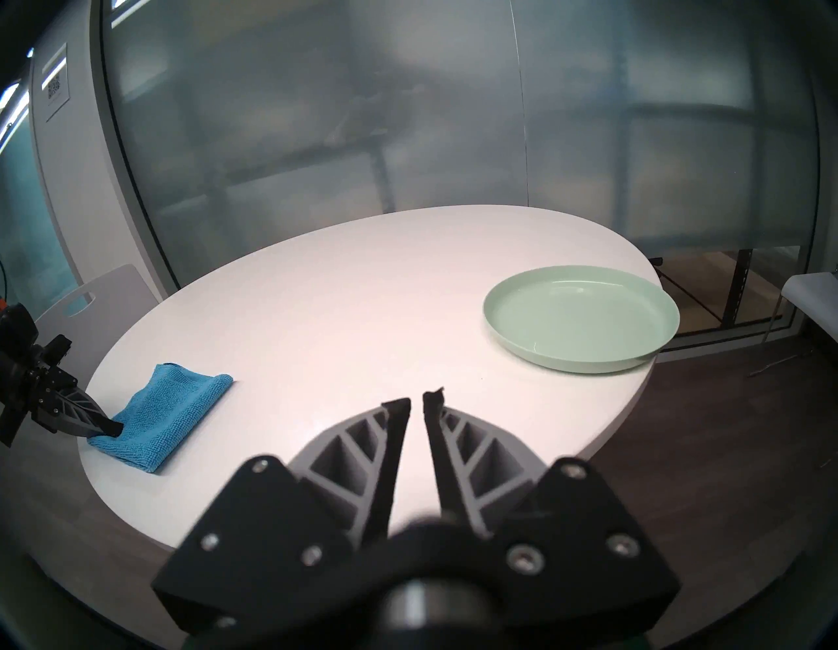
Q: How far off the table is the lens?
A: 188 mm
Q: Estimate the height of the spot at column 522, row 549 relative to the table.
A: 124 mm
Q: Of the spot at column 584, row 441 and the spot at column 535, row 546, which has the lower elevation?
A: the spot at column 584, row 441
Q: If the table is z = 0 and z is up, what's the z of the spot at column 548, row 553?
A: 124 mm
